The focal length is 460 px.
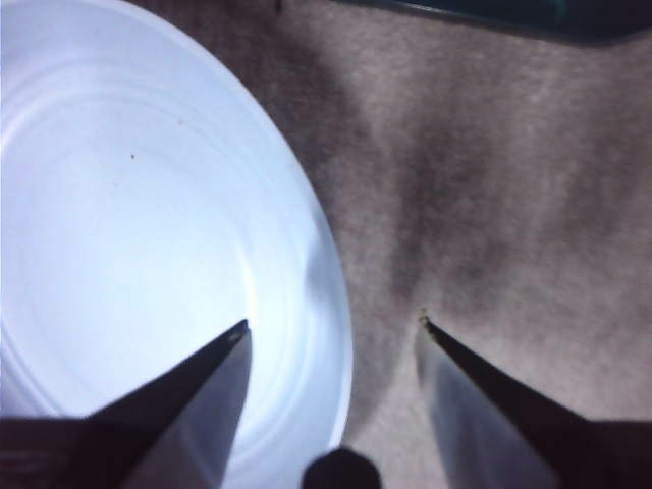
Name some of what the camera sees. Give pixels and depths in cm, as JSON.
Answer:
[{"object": "blue plate", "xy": [131, 203], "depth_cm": 16.1}]

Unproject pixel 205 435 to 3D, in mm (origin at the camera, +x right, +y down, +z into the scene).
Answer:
(-26, 40, 95)

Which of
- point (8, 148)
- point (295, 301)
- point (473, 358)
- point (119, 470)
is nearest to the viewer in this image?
point (119, 470)

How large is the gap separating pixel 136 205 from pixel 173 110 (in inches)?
1.48

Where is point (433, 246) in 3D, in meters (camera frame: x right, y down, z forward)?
(0.030, 0.001, 0.138)

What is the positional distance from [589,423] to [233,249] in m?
0.12

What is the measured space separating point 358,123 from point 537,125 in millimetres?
49

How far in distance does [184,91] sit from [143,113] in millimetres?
19

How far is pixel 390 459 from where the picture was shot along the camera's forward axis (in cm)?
15.8

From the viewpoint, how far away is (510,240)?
5.14 inches

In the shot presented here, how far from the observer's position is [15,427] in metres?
0.06

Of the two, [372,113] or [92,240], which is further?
[92,240]

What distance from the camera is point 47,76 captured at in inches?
6.04

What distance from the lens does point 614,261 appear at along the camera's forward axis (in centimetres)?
12.3

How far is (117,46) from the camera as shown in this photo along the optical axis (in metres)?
0.14

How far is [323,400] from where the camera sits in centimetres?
14.0

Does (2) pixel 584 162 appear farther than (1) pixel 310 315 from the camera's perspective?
No

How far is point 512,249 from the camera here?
131 millimetres
